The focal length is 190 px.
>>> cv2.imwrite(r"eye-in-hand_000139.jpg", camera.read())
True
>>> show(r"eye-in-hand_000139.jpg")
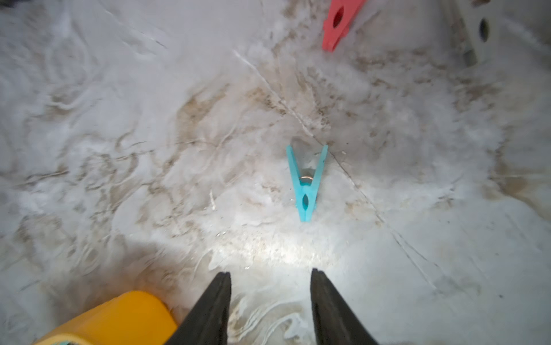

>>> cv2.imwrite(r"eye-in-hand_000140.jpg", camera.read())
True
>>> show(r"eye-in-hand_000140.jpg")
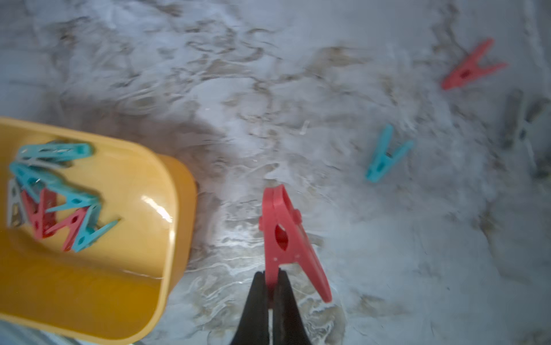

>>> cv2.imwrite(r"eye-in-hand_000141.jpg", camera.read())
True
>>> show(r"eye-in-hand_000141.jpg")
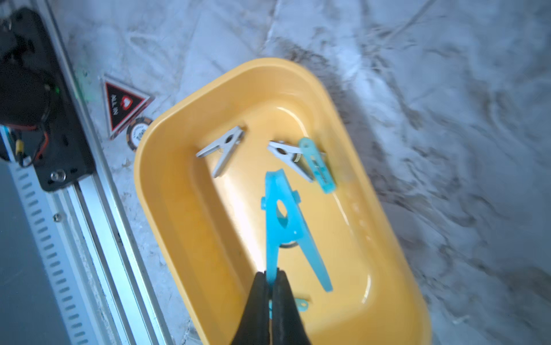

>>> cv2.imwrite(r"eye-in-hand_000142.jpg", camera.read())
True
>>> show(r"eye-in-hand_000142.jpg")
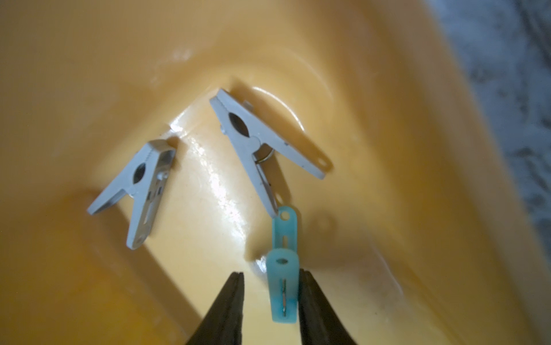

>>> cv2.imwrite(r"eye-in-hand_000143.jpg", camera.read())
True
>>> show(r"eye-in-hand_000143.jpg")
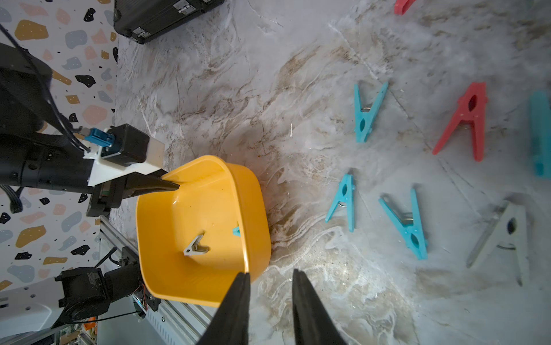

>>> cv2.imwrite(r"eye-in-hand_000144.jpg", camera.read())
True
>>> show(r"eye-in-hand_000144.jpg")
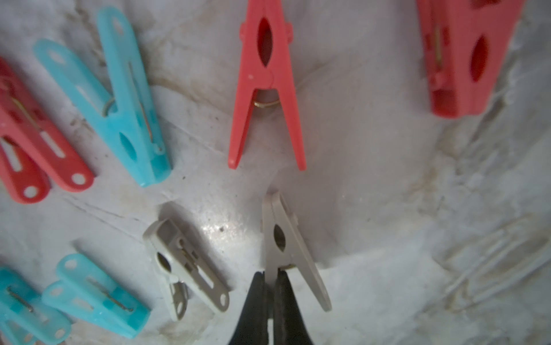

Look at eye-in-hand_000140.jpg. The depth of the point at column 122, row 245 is 0.226 meters.
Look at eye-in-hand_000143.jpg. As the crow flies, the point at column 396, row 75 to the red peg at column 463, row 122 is 0.067 meters.
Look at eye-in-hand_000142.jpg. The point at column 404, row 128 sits 0.085 meters from the camera.
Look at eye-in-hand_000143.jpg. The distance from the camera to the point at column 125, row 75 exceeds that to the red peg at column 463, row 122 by 0.380 meters.
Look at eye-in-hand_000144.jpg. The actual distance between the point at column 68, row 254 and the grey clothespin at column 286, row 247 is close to 0.126 meters.
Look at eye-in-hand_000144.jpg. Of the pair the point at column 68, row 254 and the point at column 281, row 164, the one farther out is the point at column 68, row 254.
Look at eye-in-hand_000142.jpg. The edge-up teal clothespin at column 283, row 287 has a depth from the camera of 0.089 meters.
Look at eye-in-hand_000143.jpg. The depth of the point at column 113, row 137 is 0.198 meters.
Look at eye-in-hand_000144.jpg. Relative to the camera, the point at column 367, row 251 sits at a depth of 0.096 meters.
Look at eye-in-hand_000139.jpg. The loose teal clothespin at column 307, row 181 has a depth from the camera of 0.151 meters.
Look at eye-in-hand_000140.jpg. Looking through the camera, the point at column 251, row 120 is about 0.214 meters away.
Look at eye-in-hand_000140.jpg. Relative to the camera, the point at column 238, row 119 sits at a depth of 0.215 meters.
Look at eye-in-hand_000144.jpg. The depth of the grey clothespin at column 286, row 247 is 0.082 meters.
